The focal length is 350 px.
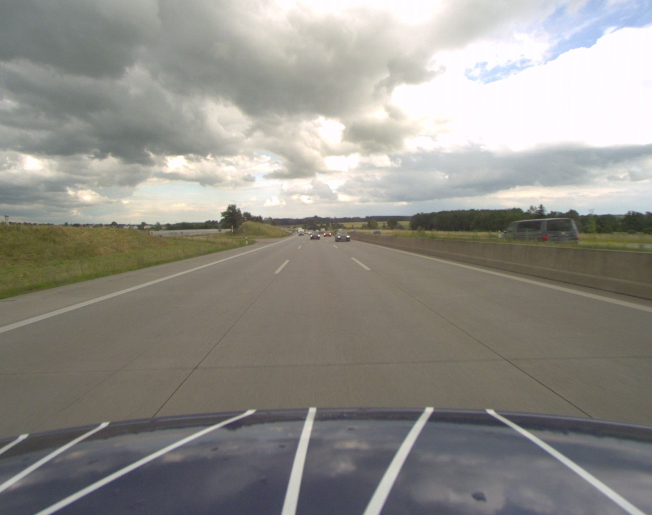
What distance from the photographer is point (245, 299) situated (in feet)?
28.2

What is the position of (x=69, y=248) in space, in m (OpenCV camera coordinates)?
(-30.42, -1.11, 39.83)

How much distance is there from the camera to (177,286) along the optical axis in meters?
11.2

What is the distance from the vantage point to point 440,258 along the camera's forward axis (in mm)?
18104

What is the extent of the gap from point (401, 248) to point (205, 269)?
15427 millimetres

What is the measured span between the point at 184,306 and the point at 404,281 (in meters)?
6.39

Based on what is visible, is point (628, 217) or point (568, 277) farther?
point (628, 217)

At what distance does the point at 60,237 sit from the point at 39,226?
2.41m

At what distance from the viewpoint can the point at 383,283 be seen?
34.8 ft

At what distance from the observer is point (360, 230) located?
58987 millimetres

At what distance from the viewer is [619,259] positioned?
7705mm

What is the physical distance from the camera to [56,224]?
45449mm

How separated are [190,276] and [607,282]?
12.8 meters

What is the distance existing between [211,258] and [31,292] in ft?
40.9

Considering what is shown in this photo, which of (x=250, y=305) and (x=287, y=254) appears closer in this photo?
(x=250, y=305)

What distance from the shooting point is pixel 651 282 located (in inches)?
275

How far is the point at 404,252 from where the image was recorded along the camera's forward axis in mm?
23121

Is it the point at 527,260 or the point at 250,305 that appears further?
the point at 527,260

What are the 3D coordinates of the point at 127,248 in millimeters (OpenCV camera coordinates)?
(-29449, -1372, 50237)

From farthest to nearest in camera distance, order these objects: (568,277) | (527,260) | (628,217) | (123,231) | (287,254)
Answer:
(123,231)
(287,254)
(628,217)
(527,260)
(568,277)

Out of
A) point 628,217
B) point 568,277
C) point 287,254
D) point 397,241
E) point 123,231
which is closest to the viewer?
point 568,277

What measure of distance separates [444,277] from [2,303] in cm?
1259

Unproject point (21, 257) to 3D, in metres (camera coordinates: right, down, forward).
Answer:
(-29.13, -0.05, 31.99)
